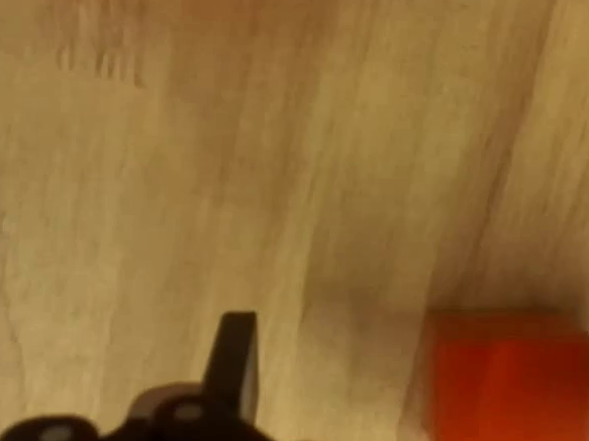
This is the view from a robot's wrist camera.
- Quick one: depth of the point at column 433, row 354? Use a full sentence.
- From the viewpoint of this photo, the point at column 433, row 354 is 16.6 cm away.
- Estimate the distance that separates the point at column 414, row 1 and the point at column 480, row 368. Use a full sentence.
- The direct distance between the point at column 414, row 1 and the point at column 480, row 368 works out to 8.5 cm.
- Camera distance of the point at column 480, row 368? Use a full sentence.
- Looking through the camera, the point at column 480, row 368 is about 16.0 cm away.
- The point at column 209, row 170 is how far from the camera? Use a full sentence.
- Judging by eye, the point at column 209, row 170 is 18.3 cm from the camera.
- So how far away from us is the point at column 527, row 320 in this picture? Use a full sentence.
- The camera depth at the point at column 527, row 320 is 17.2 cm.
- Depth estimate for the point at column 414, row 1, please. Use a full sentence.
- The point at column 414, row 1 appears at a camera distance of 17.4 cm.
